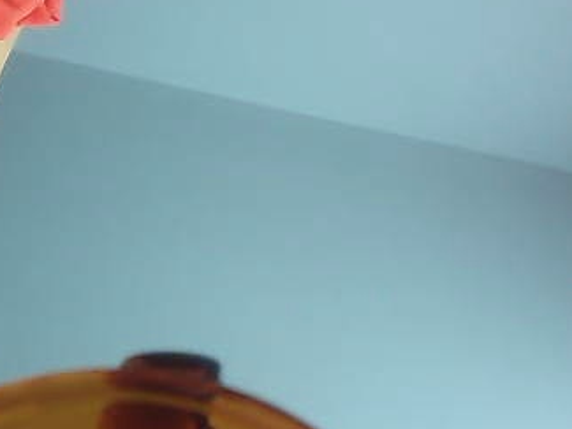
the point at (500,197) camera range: 248 centimetres
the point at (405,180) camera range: 247 centimetres
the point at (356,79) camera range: 242 centimetres
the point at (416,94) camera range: 243 centimetres
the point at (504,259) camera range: 233 centimetres
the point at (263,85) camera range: 249 centimetres
